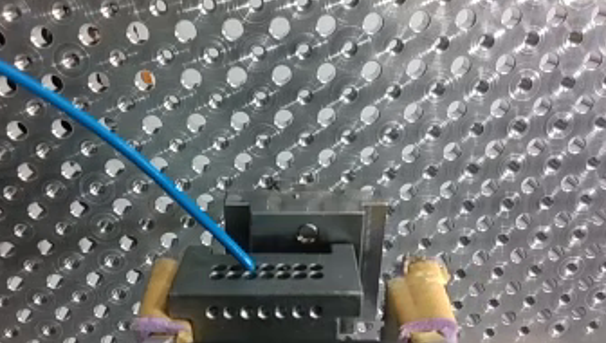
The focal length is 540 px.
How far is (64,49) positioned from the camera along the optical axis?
0.24 metres

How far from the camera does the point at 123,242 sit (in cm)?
27.5

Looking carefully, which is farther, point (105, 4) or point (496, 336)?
point (496, 336)

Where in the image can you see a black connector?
(267, 278)

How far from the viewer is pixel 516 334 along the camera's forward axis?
318 mm

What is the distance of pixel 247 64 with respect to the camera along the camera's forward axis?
0.25 m

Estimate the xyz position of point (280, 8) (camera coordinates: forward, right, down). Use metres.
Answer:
(0.241, -0.010, -0.071)

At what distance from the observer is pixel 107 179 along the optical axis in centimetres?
26.3

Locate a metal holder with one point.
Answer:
(302,224)

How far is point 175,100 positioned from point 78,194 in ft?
0.22

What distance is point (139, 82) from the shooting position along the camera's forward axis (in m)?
0.25

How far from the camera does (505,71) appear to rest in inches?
10.27

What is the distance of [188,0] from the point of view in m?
0.24

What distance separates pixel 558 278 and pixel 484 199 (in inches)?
2.74

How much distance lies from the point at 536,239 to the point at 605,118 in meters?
0.07

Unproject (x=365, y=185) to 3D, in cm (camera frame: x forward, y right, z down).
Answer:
(27.8, 3.2, 0.7)

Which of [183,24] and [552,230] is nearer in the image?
[183,24]

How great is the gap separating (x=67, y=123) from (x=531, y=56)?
21.8cm
